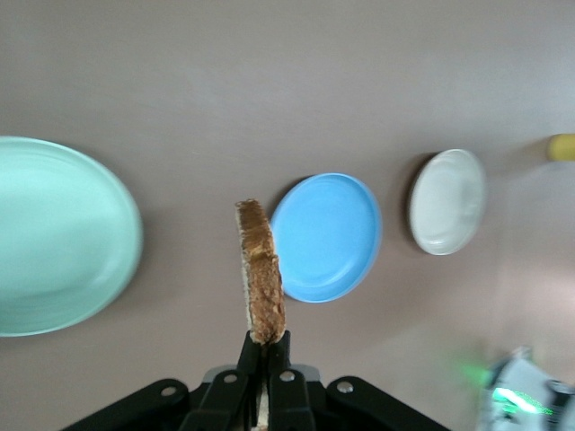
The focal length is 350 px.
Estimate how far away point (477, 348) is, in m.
0.84
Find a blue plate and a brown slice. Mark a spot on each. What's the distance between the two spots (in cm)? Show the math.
Blue plate: at (326, 222), depth ≈ 54.0 cm
Brown slice: at (262, 277), depth ≈ 14.7 cm
Gap in the image plane ≈ 7.0 cm
Depth gap = 54.0 - 14.7 = 39.3 cm
Total distance = sqrt(gap in the image plane^2 + depth gap^2) = sqrt(7.0^2 + 39.3^2) = 39.9 cm
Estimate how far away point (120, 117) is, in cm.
38.5
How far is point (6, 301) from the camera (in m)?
0.36
